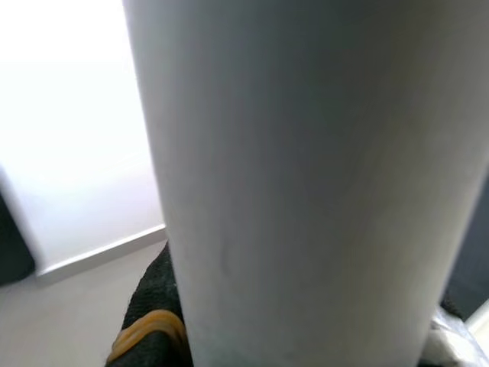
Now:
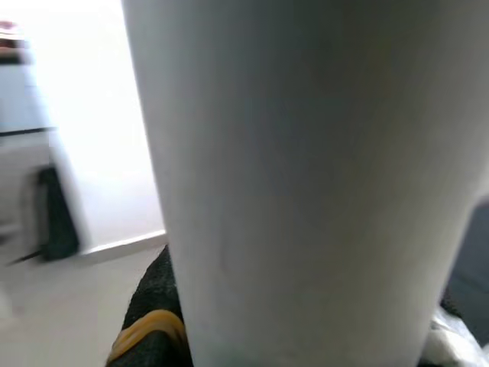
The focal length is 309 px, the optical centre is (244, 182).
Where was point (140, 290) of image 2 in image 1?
on the gripper
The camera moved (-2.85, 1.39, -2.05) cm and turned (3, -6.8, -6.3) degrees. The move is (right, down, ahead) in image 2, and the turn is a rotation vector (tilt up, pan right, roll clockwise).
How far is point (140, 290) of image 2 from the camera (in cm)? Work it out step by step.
Match in image 1: it moves with the camera, so can't triangulate
Estimated depth ≈ 6.9 cm
